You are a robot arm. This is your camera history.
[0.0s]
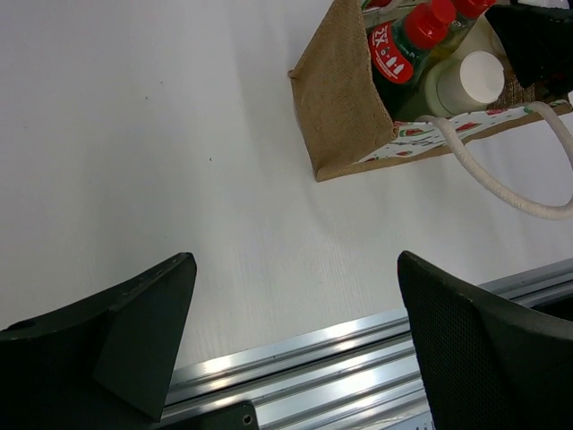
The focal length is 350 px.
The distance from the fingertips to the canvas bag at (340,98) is 0.221 m.
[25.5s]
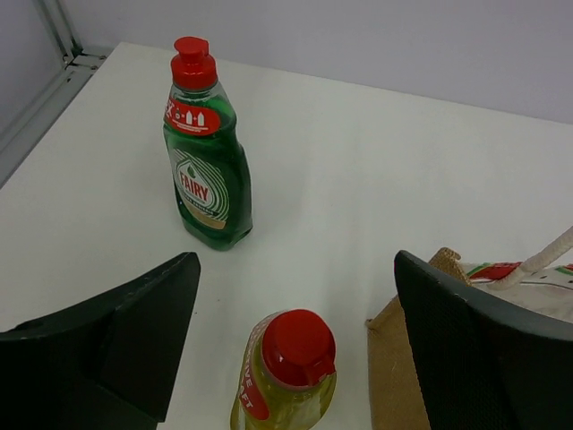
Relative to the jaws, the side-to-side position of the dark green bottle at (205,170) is 0.072 m to the left.
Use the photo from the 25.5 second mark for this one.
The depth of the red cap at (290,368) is 0.126 m.
